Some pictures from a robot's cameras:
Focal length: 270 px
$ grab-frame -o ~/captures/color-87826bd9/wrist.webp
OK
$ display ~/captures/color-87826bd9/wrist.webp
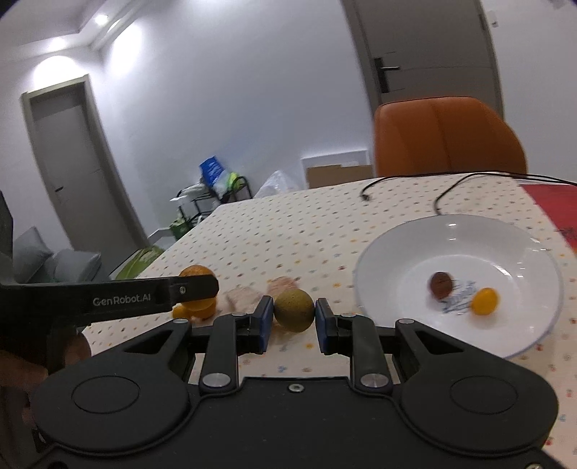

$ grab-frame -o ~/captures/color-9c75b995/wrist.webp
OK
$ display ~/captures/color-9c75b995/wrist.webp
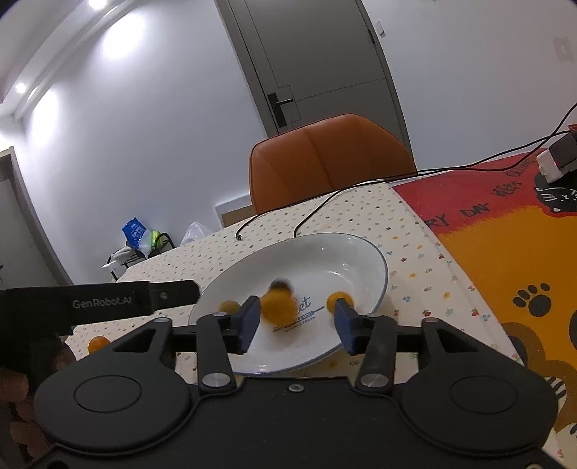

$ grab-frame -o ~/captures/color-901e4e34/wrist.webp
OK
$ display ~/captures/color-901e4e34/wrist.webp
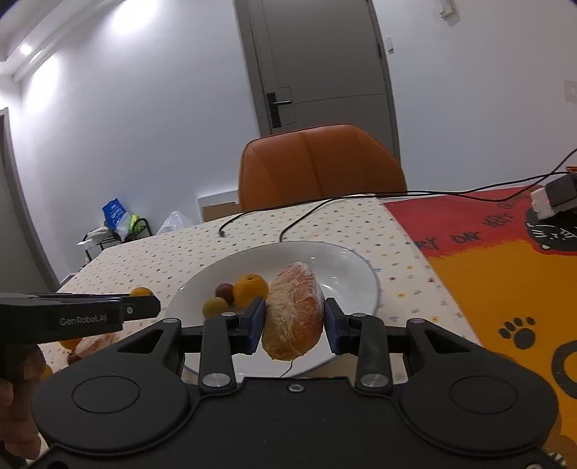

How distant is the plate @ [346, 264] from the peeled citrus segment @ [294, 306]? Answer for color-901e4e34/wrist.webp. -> 0.5 feet
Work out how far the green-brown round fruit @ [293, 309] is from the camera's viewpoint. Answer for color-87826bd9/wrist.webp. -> 0.4 feet
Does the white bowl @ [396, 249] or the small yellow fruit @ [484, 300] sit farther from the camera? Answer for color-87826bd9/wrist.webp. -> the white bowl
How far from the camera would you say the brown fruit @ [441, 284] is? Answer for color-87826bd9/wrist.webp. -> 0.7 feet
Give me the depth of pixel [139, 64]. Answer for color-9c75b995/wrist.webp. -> 4.7 feet
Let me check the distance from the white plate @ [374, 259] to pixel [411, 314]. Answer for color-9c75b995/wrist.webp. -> 0.2 feet
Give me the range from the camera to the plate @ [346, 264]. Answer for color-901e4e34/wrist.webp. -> 0.9 feet
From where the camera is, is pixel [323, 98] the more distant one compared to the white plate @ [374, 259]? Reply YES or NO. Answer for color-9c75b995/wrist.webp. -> YES
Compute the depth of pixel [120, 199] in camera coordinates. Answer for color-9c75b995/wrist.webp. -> 6.1 feet
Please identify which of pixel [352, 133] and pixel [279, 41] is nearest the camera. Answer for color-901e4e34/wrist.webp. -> pixel [352, 133]
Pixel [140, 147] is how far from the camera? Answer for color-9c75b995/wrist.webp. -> 5.6 feet
